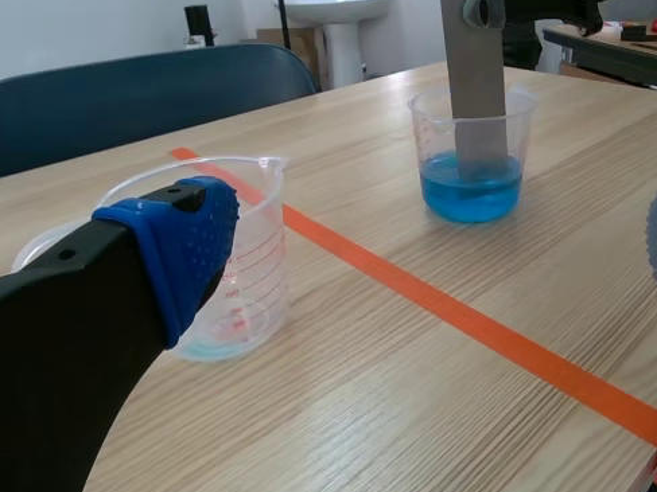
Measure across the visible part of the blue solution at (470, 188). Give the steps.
Physical size: about 7.2 cm
Endpoints: (422, 184), (518, 192)
Size in pixels = sqrt((518 - 422)^2 + (192 - 184)^2) = 96 px
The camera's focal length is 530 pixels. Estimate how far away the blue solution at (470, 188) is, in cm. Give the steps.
Distance from the camera = focal length * physical size / size in pixels = 530 * 7.2 / 96 = 39.8 cm
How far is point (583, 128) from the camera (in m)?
0.573
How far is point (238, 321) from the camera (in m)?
0.258
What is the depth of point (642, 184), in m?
0.441
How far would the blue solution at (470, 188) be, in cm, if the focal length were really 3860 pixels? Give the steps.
Distance from the camera = focal length * physical size / size in pixels = 3860 * 7.2 / 96 = 289.5 cm
